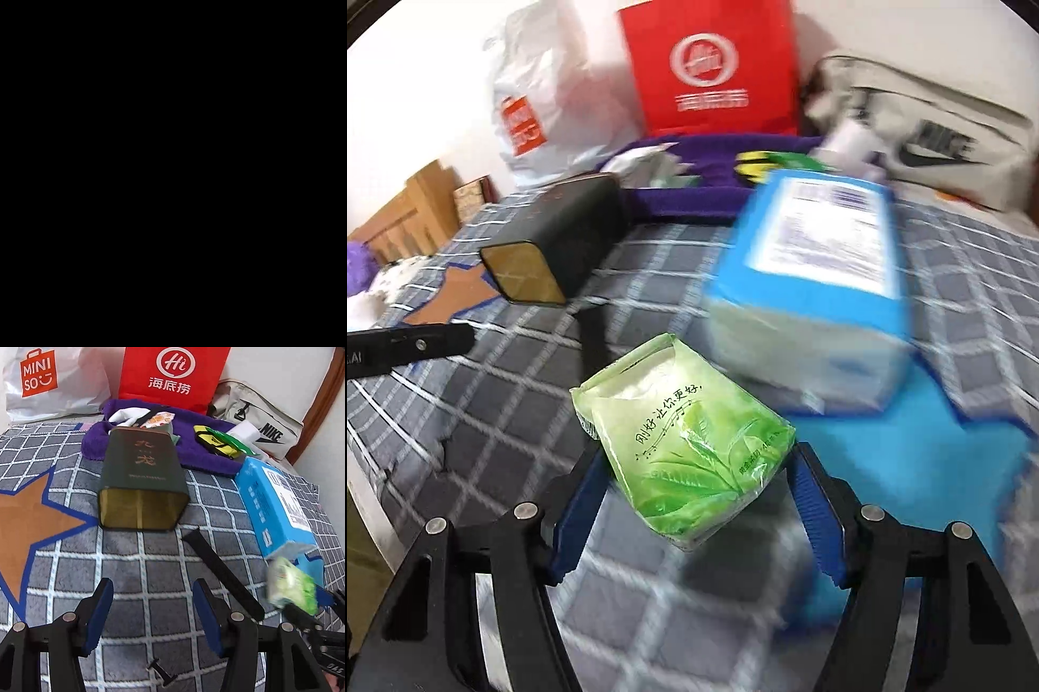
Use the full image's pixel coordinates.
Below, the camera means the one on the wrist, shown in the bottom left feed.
[request] Guess how far the Nike bag at pixel [257, 418] is from the lens. Measure in inches. Just the number.
[reply] 16.0
[request] What distance is the small clip at pixel [161, 675] from the camera at? Measure in inches. Just the number.
[reply] 4.2
[request] Which is nearer in depth, the blanket at pixel [10, 611] or the black strap at pixel [223, 576]?
[reply] blanket
[request] I want to know how far the surface at [186, 635] is from the camera. Measure in inches. Just the number.
[reply] 5.4
[request] From this vantage point, how far off is the surface at [85, 405]? Measure in inches. Just the number.
[reply] 11.5
[request] I need to know which of the dark green tin at pixel [141, 474] and the big blue tissue pack at pixel [273, 500] is farther from the camera.
[reply] big blue tissue pack
[request] Which lies at a shorter distance from the camera: the surface at [85, 662] or the surface at [73, 451]?
[reply] surface at [85, 662]
